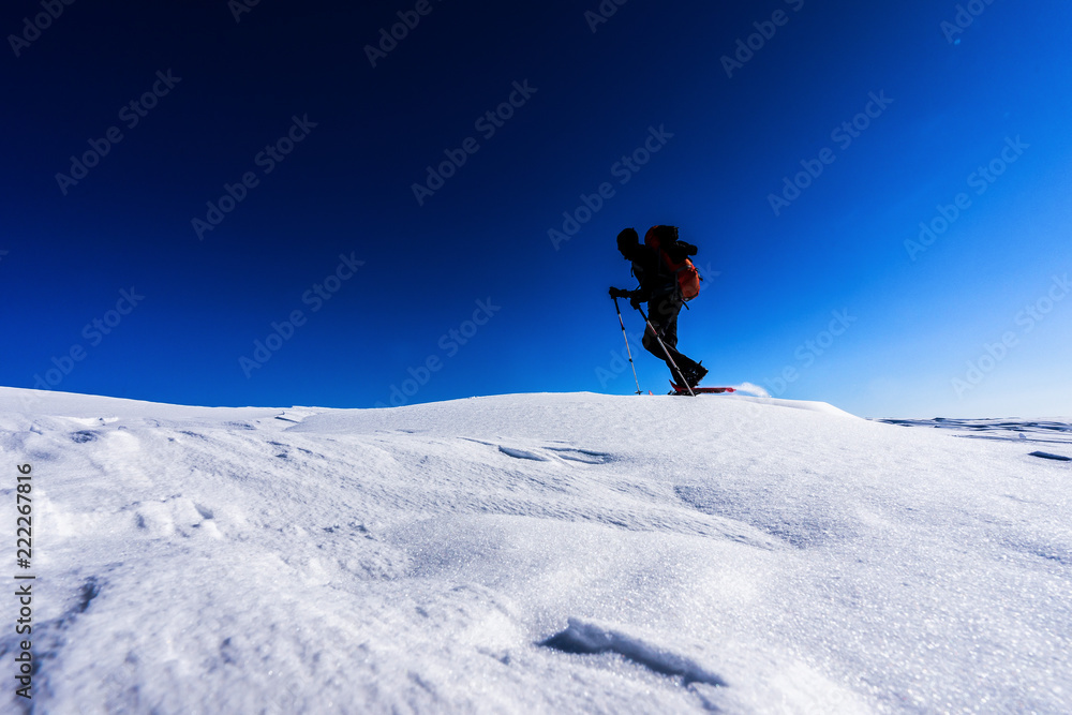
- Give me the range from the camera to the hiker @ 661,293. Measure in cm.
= 481.8
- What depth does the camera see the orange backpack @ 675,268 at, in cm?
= 477.2
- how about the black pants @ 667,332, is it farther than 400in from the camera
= Nope
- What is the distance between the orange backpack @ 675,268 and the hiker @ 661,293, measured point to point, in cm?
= 26.5
